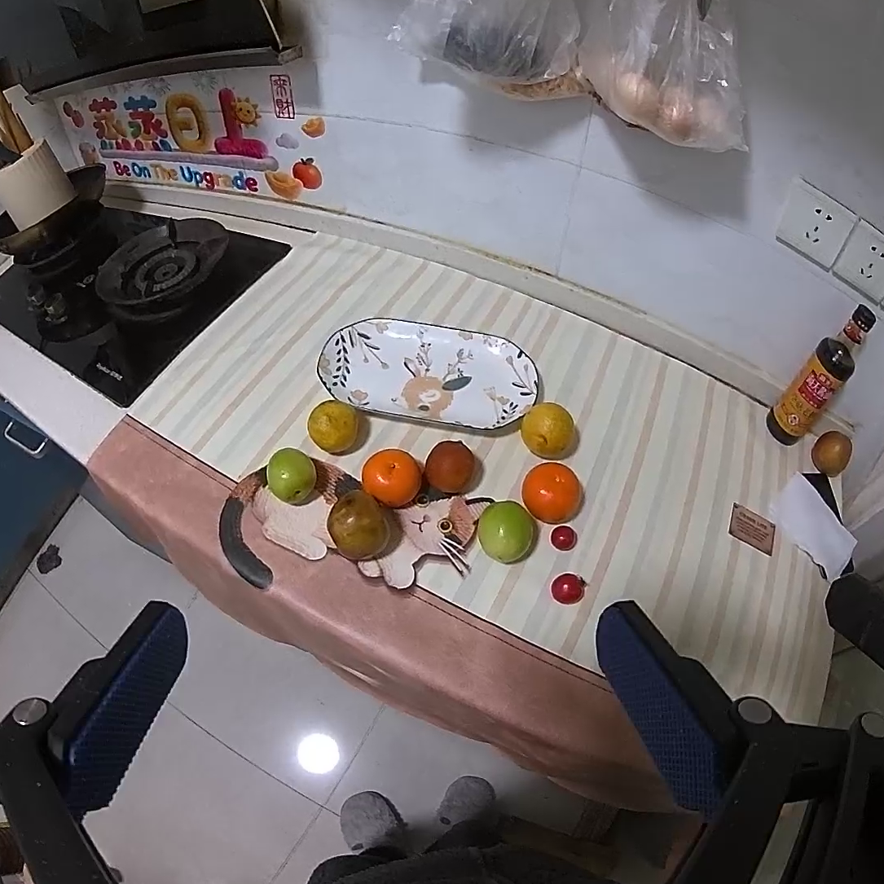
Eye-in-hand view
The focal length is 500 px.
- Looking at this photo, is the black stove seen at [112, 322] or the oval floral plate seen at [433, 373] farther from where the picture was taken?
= black stove
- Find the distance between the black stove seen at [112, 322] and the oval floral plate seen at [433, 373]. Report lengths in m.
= 0.554
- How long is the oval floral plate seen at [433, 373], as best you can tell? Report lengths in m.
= 0.284
